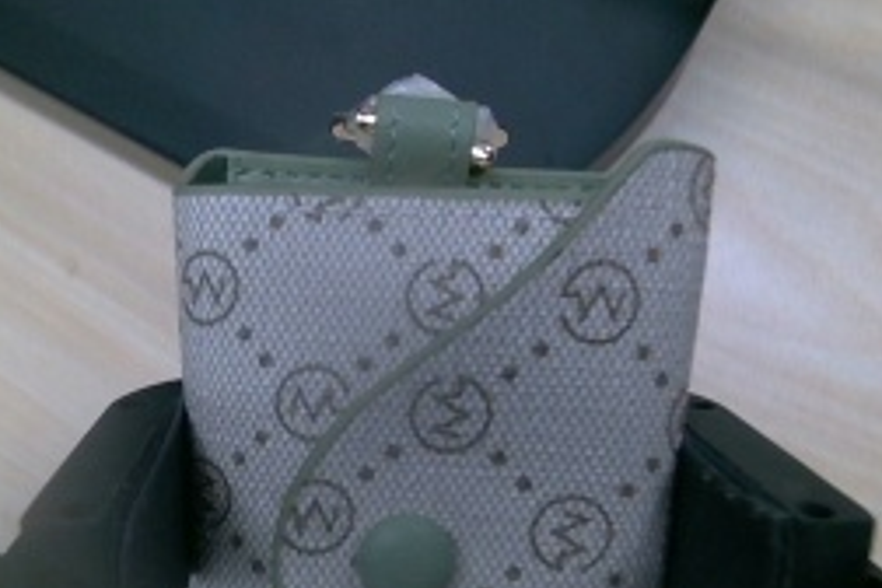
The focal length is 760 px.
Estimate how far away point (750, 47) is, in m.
0.184
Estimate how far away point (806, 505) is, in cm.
6.9
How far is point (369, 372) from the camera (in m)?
0.078
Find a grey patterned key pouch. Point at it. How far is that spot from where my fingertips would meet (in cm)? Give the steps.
Where the fingertips would meet: at (398, 432), depth ≈ 11.2 cm
Grey patterned key pouch: at (439, 306), depth ≈ 7.7 cm
Ahead = object depth − fingertip depth = 7.7 − 11.2 = -3.5 cm
Right of the fingertips ≈ 0.1 cm
Down from the fingertips ≈ -1.5 cm
Straight-line distance = √(ahead² + right² + down²) = √((-3.5)² + 0.1² + (-1.5)²) = 3.8 cm
